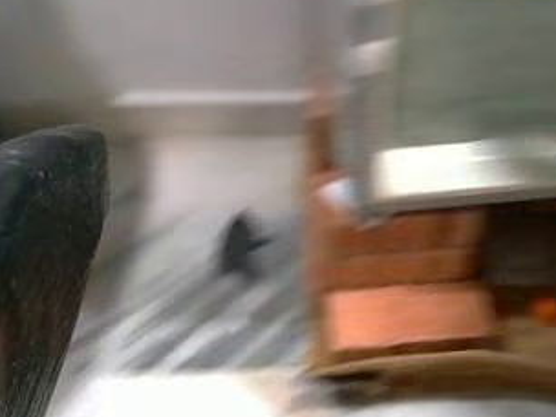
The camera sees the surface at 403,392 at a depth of 38 in.
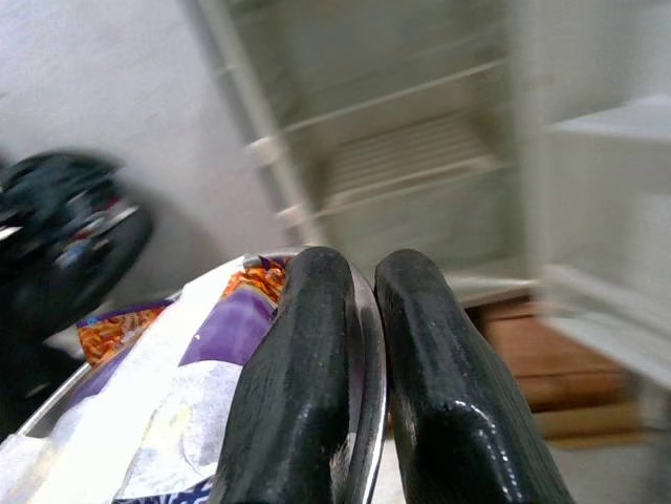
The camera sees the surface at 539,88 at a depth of 19 in.
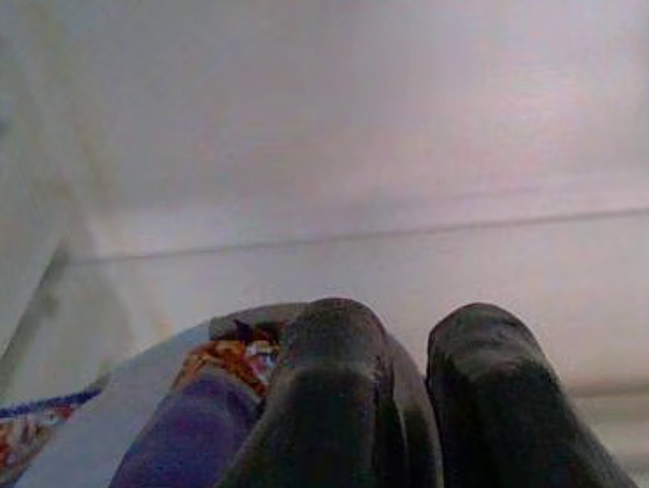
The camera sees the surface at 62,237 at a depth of 11 in.
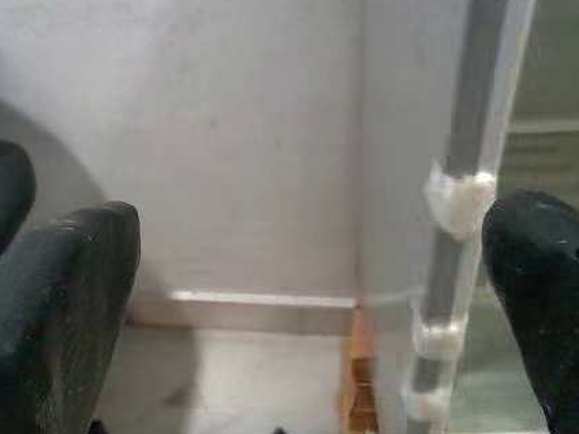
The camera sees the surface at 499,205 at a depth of 4 in.
